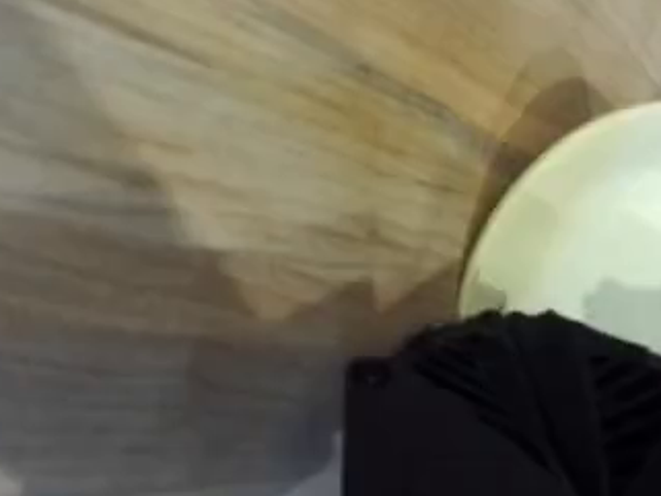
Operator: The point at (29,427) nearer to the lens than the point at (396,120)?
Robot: yes
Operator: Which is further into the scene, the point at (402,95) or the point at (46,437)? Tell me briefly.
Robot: the point at (402,95)
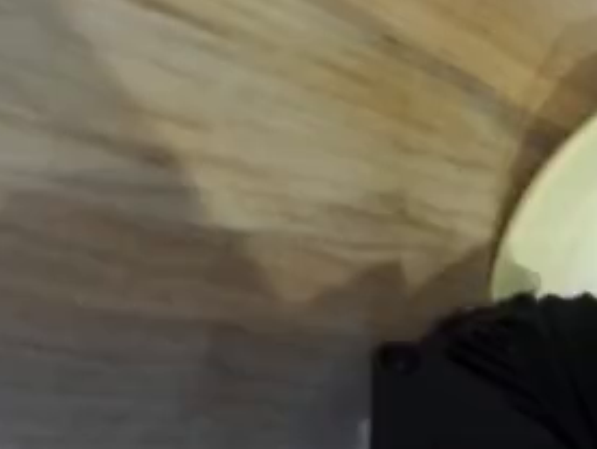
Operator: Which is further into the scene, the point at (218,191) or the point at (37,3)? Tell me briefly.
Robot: the point at (218,191)
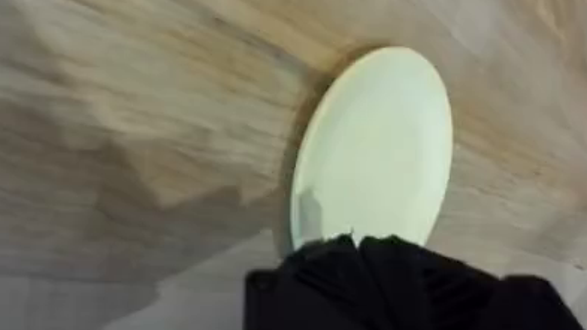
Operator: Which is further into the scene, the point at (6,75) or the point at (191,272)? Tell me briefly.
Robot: the point at (191,272)
